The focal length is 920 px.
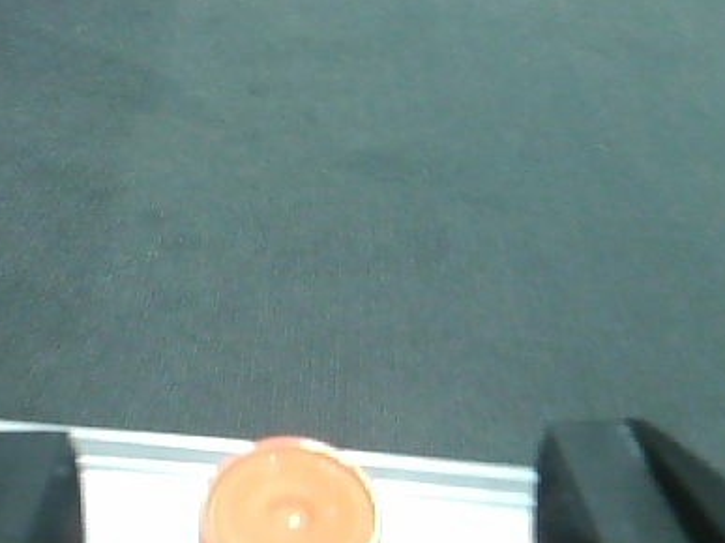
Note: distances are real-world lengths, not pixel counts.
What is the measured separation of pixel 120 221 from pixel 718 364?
266 mm

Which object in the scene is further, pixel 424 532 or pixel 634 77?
pixel 634 77

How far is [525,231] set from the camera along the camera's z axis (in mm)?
454

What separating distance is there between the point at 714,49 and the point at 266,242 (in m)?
0.375

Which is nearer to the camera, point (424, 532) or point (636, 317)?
point (424, 532)

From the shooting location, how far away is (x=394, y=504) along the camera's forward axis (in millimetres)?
321

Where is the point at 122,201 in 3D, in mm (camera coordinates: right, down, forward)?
(-114, -34, 436)

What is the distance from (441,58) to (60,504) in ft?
1.705

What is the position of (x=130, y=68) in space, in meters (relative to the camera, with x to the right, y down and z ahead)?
(-0.136, -0.120, 0.533)

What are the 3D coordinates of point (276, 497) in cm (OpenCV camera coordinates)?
(-2.0, 5.3, 21.9)

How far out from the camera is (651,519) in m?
0.092

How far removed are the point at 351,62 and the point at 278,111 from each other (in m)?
0.078

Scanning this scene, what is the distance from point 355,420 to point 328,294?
2.77 inches

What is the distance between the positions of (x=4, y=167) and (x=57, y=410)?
0.536 feet

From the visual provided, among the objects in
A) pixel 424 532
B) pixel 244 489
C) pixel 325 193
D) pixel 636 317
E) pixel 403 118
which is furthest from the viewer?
pixel 403 118

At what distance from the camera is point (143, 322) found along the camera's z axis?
0.374m

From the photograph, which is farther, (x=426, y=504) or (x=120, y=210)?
(x=120, y=210)

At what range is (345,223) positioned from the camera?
44.2cm

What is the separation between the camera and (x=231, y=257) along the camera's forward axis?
1.353 ft

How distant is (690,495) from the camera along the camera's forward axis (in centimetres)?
9.3

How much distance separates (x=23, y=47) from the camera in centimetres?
53.8

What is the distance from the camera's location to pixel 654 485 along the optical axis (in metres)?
0.096

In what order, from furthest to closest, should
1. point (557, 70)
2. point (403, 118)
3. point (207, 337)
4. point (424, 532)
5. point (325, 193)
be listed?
1. point (557, 70)
2. point (403, 118)
3. point (325, 193)
4. point (207, 337)
5. point (424, 532)
